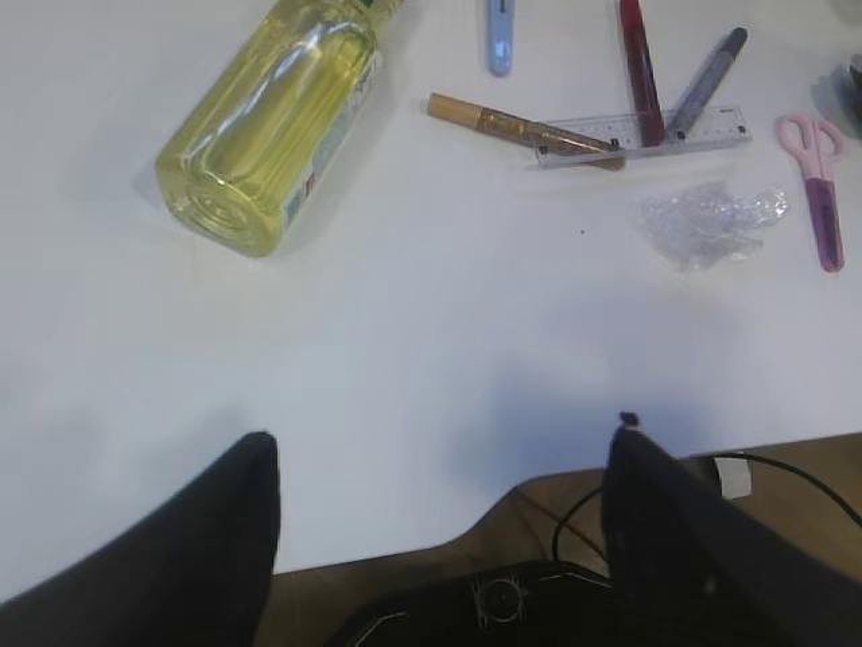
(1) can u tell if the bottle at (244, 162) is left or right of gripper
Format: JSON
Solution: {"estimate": "left"}
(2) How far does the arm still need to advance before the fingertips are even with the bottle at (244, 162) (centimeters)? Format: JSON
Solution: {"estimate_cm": 20.3}
